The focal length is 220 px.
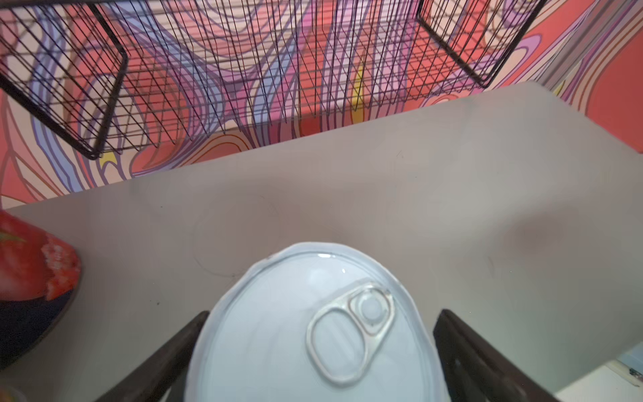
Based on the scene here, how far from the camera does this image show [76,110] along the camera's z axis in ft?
1.001

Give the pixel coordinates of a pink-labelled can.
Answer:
[295, 331]

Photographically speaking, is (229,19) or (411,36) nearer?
(229,19)

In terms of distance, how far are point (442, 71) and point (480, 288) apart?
0.433 m

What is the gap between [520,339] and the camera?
12.5cm

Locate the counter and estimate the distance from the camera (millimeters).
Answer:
(382, 194), 176 millimeters

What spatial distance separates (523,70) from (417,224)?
0.577 metres

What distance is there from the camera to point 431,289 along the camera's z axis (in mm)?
138

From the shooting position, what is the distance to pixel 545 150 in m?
0.202

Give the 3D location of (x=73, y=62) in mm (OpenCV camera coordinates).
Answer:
(-300, -151, 269)

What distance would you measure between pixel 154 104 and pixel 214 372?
0.384 metres

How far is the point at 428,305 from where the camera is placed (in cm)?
13.4

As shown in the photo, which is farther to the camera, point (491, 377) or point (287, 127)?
point (287, 127)

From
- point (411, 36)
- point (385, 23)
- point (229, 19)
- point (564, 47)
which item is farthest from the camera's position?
point (564, 47)

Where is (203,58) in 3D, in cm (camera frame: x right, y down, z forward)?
(-16.4, -17.7, 30.7)

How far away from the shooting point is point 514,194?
17.6 centimetres

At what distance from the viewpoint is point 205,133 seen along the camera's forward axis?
0.386 metres

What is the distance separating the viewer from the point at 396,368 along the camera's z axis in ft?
0.227

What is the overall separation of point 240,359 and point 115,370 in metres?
0.103
